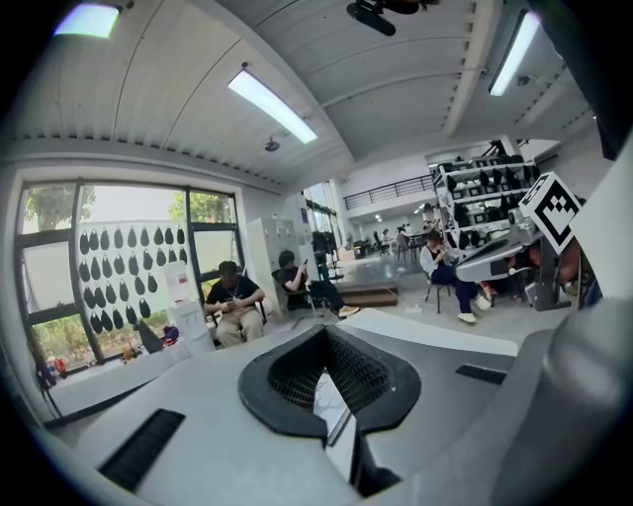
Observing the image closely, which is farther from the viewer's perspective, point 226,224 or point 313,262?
point 313,262

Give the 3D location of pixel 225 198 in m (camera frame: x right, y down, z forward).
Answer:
(-1.902, -1.082, 2.578)

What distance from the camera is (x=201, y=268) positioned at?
2.023 meters

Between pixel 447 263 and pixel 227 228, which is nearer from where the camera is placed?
pixel 447 263

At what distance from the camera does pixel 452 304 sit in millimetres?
1650

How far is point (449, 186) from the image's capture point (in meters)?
1.669

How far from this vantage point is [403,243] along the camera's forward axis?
3.621 meters

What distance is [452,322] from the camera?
1.340 meters

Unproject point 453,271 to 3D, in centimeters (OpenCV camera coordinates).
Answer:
(164.0, 23.5, 147.6)

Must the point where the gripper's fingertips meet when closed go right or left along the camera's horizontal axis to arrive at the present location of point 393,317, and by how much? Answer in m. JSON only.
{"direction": "right", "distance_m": 0.344}

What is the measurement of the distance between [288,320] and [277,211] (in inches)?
96.17

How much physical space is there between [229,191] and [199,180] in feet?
2.385

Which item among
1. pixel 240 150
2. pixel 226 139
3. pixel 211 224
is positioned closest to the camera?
pixel 226 139

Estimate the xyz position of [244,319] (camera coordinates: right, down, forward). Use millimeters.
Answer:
(-815, 728, 1423)

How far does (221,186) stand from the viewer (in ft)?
7.481

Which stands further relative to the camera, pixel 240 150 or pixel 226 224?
pixel 226 224

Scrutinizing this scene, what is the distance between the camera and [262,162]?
2.406 metres

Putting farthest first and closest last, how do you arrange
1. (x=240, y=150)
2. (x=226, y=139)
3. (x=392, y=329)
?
(x=240, y=150), (x=226, y=139), (x=392, y=329)

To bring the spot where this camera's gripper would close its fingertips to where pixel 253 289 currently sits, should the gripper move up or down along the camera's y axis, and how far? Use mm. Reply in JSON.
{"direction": "down", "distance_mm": 395}

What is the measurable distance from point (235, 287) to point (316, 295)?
1.077 metres

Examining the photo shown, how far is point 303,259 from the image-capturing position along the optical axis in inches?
131.22

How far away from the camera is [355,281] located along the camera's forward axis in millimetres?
3309

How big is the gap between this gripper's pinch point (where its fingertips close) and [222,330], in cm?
170.8

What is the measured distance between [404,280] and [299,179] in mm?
3198

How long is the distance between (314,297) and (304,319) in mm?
662

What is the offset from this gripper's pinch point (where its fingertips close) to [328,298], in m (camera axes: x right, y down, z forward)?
(0.106, 0.589, 1.881)

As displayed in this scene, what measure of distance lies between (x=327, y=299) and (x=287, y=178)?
2.882 metres
